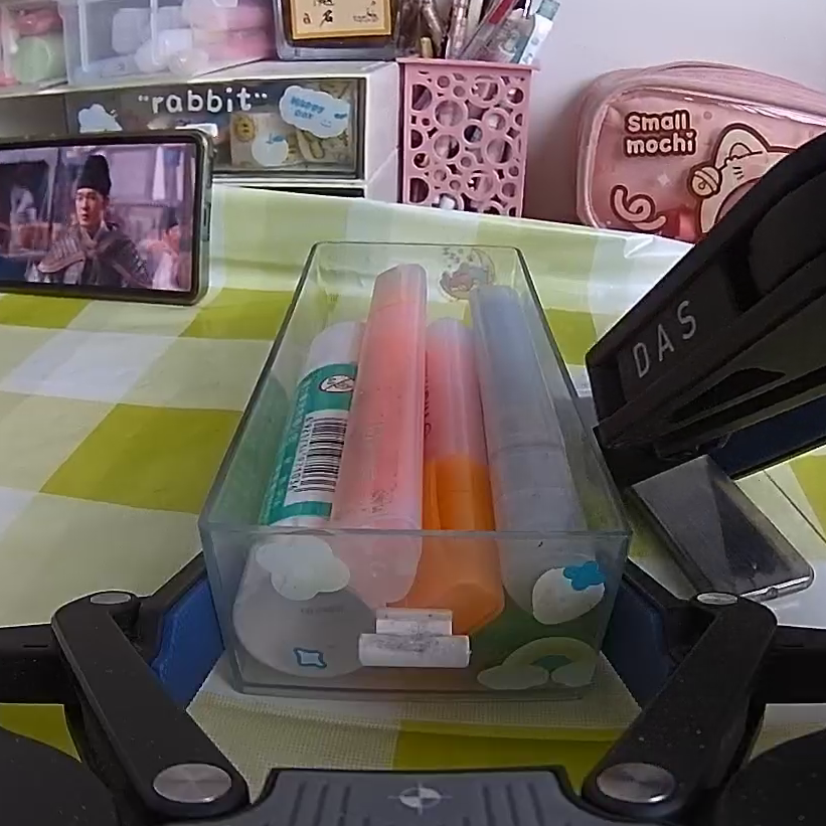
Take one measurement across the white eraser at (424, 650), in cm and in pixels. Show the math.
True span ≈ 1.9 cm
Endpoints: (358, 649), (469, 651)
Span in pixels = √((469 − 358)² + (651 − 649)²) = 111 px
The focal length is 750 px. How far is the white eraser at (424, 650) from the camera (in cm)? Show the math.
Distance from the camera = focal length × true span / span in pixels = 750 × 1.9 / 111 = 12.8 cm
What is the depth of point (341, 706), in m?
0.132
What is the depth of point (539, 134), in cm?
43.9
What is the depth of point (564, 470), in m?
0.138
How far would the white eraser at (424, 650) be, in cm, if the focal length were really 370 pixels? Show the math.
Distance from the camera = focal length × true span / span in pixels = 370 × 1.9 / 111 = 6.3 cm
